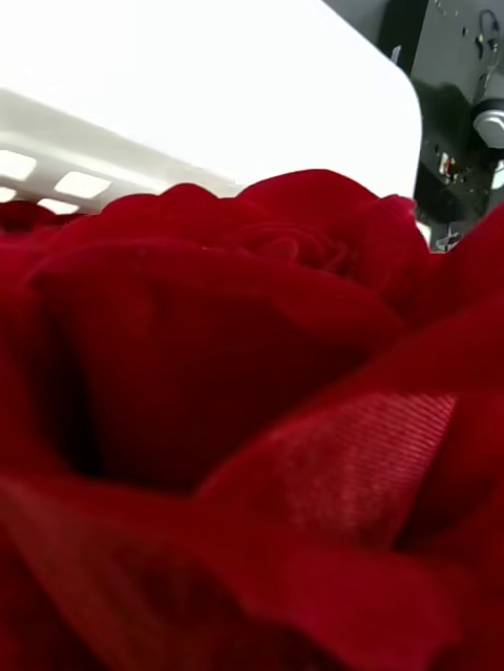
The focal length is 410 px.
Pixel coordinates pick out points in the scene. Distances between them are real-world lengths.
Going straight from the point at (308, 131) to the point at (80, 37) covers 0.163 m.
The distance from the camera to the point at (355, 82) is 0.330 m.
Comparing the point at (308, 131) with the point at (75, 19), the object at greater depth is the point at (308, 131).
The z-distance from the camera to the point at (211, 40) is 0.249 m.
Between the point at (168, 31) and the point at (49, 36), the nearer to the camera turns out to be the point at (49, 36).
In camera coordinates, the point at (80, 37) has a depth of 0.206 m.
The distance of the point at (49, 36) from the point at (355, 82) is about 0.235 m.
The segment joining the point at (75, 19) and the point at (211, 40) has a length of 0.082 m.
